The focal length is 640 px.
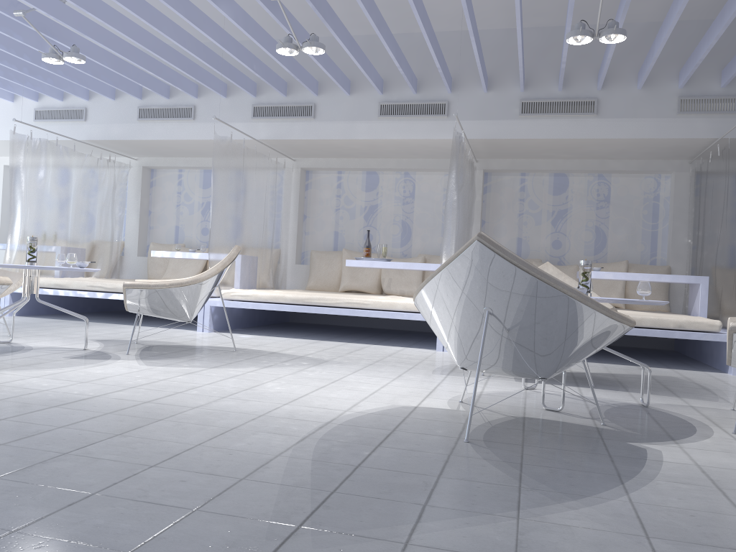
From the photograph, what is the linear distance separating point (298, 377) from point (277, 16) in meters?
2.78

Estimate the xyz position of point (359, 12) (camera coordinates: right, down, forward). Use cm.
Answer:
(-8, -249, 602)

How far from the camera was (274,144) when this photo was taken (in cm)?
703

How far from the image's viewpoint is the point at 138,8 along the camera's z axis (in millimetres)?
4802

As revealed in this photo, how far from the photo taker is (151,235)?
8.50 metres

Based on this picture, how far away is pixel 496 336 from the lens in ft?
8.04

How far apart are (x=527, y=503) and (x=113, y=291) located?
17.3ft

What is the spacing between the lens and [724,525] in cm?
158

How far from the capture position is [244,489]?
1.65 metres

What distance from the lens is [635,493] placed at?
1.80 meters

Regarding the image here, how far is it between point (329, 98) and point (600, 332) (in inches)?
193

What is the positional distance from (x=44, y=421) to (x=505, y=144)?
5209mm

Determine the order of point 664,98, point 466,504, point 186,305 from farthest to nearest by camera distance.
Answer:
point 664,98, point 186,305, point 466,504

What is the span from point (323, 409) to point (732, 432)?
1.73m

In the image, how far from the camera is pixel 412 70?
6139 mm

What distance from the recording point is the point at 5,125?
7.67 metres

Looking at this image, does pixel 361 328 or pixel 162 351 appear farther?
pixel 361 328

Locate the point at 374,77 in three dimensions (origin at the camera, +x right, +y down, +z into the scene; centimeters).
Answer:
(6, -191, 614)

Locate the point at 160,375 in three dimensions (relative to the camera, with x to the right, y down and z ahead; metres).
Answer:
(-1.09, 0.52, 3.34)

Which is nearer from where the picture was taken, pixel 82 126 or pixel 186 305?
pixel 186 305

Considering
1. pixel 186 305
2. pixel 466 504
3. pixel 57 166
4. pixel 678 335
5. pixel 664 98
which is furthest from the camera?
pixel 57 166

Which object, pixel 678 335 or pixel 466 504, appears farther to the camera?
pixel 678 335

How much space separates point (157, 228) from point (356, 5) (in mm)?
4183
